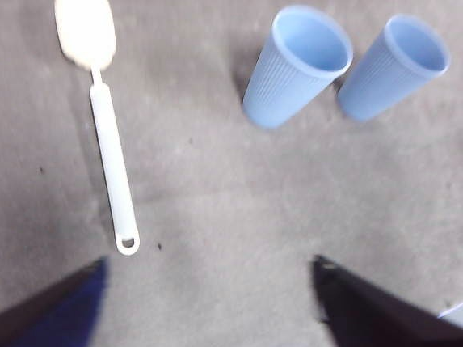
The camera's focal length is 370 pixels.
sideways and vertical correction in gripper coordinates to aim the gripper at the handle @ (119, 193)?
Left: 3.2 in, then down: 1.6 in.
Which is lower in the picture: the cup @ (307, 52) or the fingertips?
The fingertips.
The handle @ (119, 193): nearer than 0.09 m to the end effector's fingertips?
No.
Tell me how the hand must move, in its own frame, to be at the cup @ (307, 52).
Right: 4.0 in, then up: 3.0 in, then forward: 11.8 in.
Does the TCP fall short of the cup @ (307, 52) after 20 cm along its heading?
Yes.
